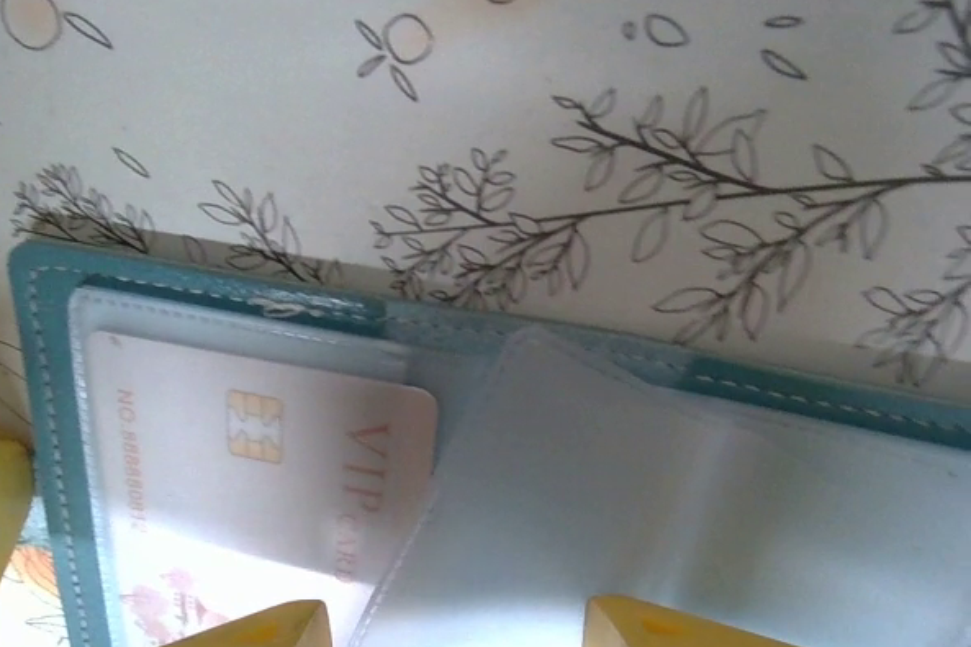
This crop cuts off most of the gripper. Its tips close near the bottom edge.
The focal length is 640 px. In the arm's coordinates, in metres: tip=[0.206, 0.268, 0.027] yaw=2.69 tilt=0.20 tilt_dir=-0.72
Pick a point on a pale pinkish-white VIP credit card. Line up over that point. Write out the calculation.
Pale pinkish-white VIP credit card: at (256, 482)
Spot straight below the gripper: (472, 575)
Gap right in the image ≈ -0.037 m
Gap up in the image ≈ 0.013 m
Image right, in the arm's axes = (cos(yaw), sin(yaw)) = (cos(2.69), sin(2.69)) = (-0.900, 0.436)
Image up, in the arm's axes = (-sin(yaw), cos(yaw)) = (-0.436, -0.900)
Move = gap right * image right + gap up * image up = -0.037 * (-0.900, 0.436) + 0.013 * (-0.436, -0.900) = (0.028, -0.028) m
Goal = tip + move = (0.206, 0.268) + (0.028, -0.028) = (0.234, 0.240) m
Length of the move = sqrt(0.028^2 + (-0.028)^2) = 0.040 m
Lined up before moving (within 0.02 m)? 0.040 >= 0.02, so no
